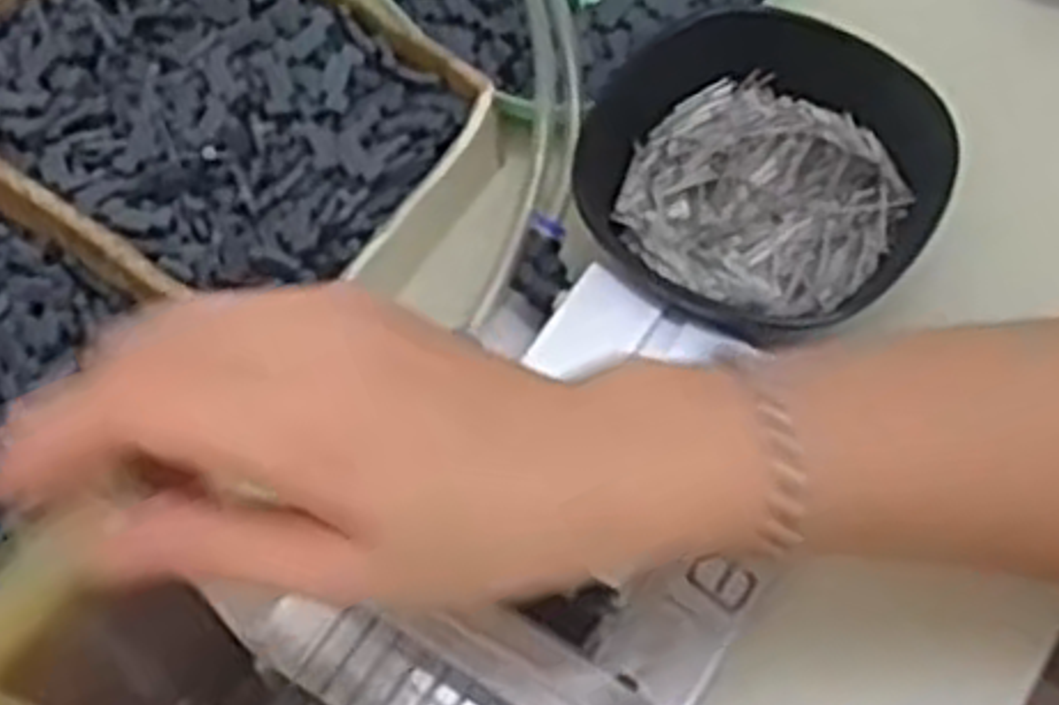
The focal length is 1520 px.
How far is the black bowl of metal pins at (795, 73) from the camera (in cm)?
48.7
